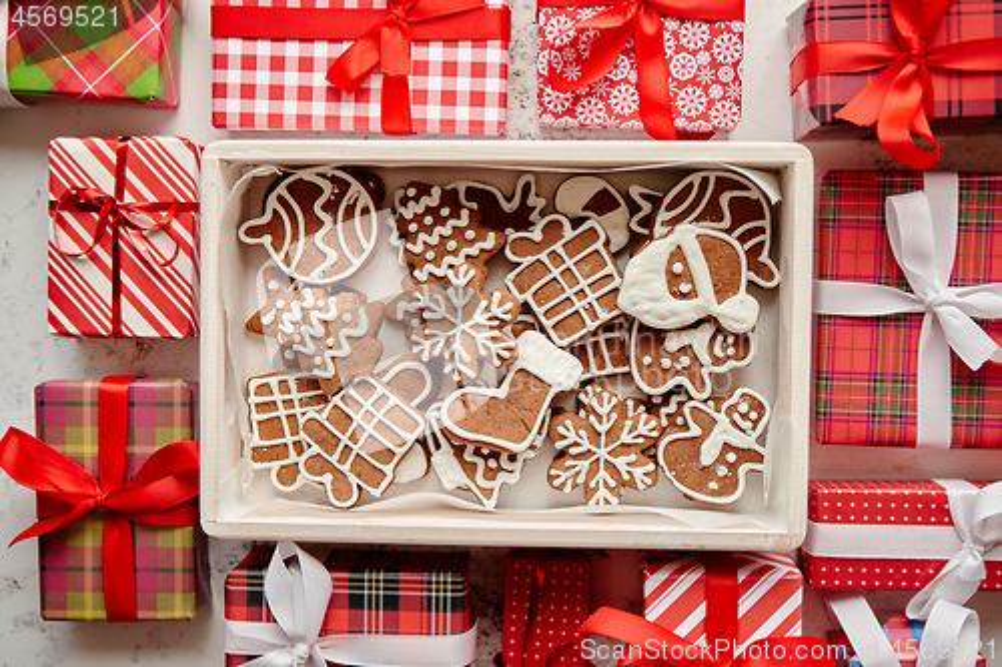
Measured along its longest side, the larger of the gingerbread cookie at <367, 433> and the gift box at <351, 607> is the gift box.
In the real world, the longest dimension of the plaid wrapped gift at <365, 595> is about 14.8 cm.
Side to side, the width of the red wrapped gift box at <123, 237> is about 9.0 cm.
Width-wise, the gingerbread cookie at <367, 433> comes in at 6.2 cm.
